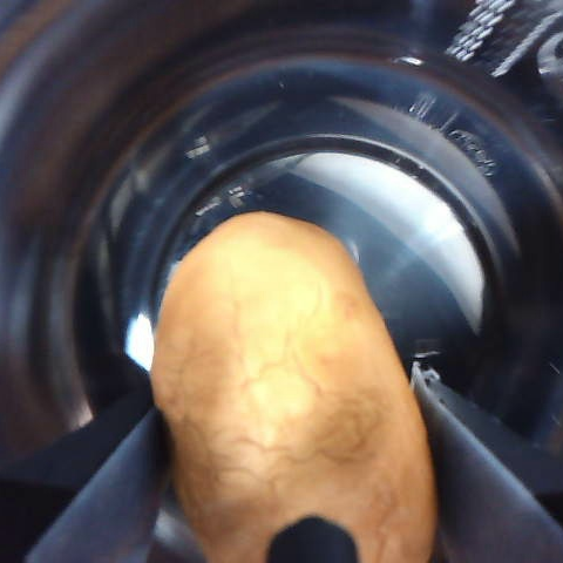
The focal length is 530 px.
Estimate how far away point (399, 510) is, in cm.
9.2
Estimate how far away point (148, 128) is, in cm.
16.7
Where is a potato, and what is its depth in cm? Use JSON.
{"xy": [285, 398], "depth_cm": 9.0}
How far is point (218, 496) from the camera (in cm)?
9.0
